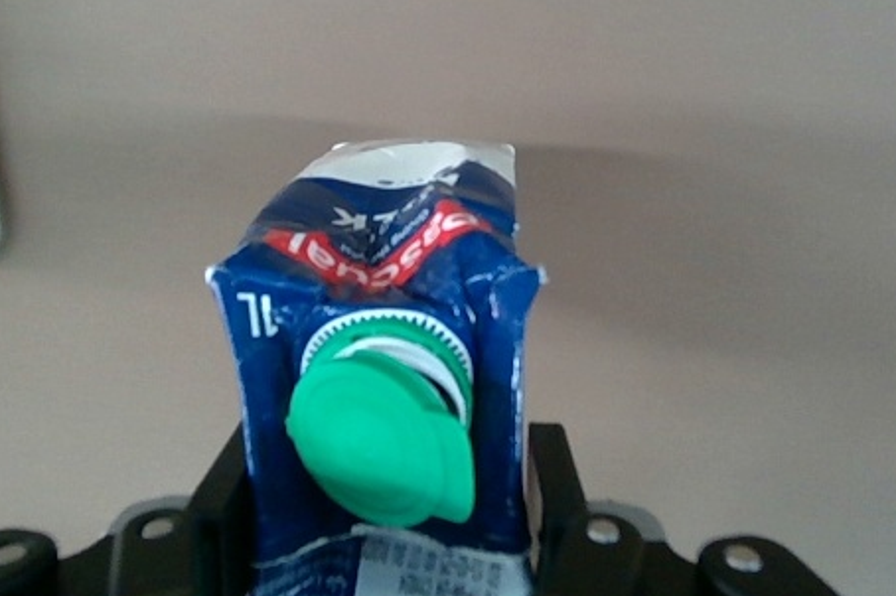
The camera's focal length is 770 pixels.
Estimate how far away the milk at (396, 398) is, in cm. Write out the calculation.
Physical span ~ 4.9 cm
Endpoints: (241, 398), (522, 398)
Span in the image = 522 - 241 = 281 px
Depth = focal length * physical span / span in the image = 770 * 4.9 / 281 = 13.4 cm
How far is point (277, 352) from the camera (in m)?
0.131
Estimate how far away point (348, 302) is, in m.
0.129
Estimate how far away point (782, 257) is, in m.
0.415
